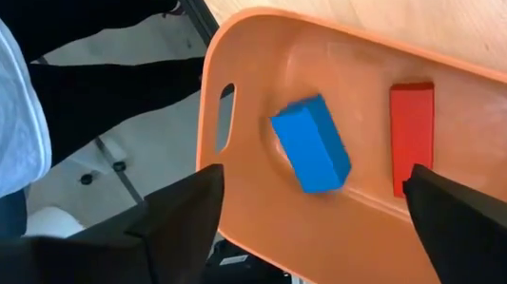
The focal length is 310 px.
Determine if the end effector, advanced 8 centimetres along its pointing direction, would still be short of the orange tray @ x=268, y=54.
Answer: Yes
Determine if the end effector, advanced 5 centimetres along its pointing direction, would still be short of the blue block @ x=311, y=142.
Answer: Yes
Determine if the end effector, advanced 14 centimetres along its pointing direction, would still be short of the red block @ x=412, y=135.
Answer: No
Where do I need to move, side to side and up and down, to be pointing at the orange tray in cm? Digits only. Count right and up as positive.
Answer: (-2.4, 2.8)
Before grasping the red block @ x=412, y=135, should you move the gripper right?
Answer: Yes
